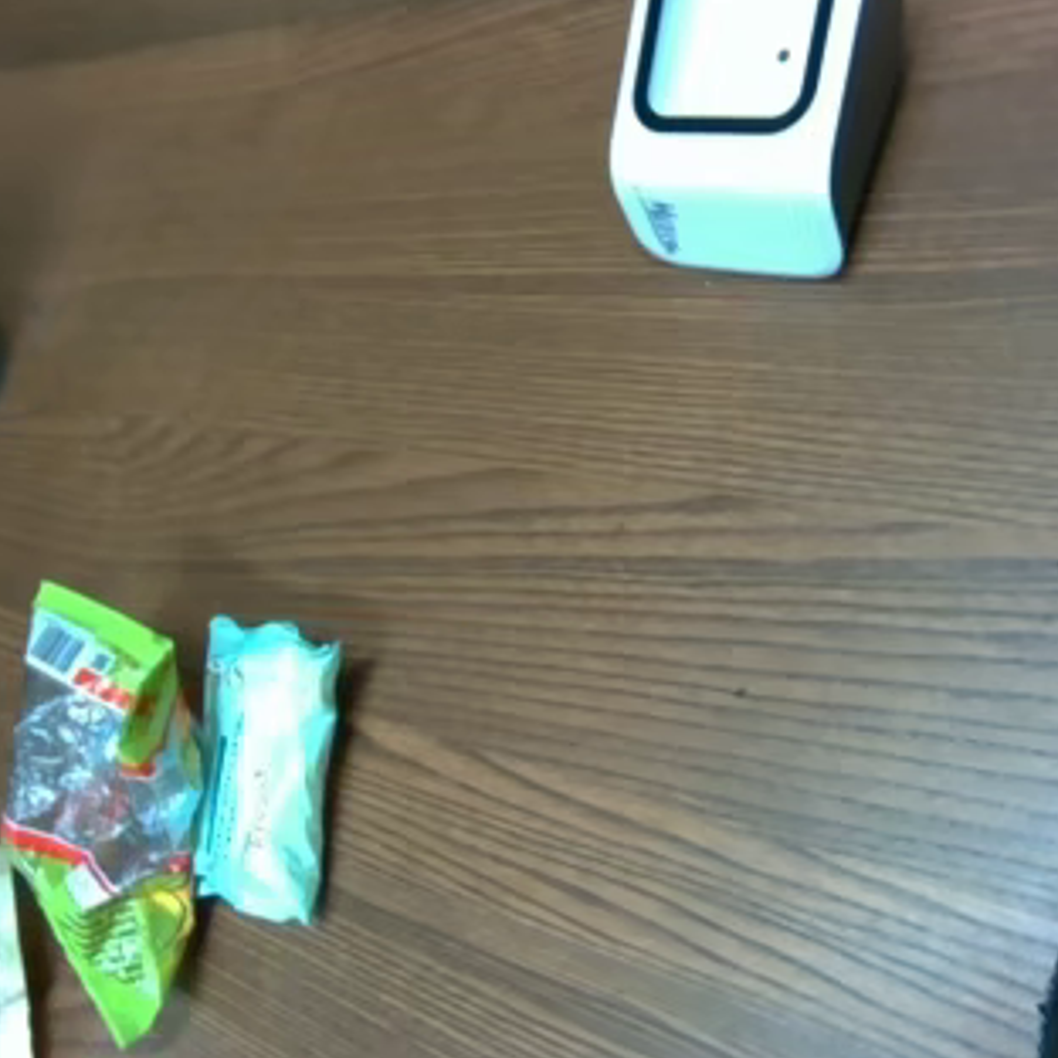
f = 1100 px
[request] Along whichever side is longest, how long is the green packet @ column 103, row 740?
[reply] It comes to about 16.6 cm.
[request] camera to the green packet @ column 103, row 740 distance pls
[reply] Its depth is about 47.2 cm.
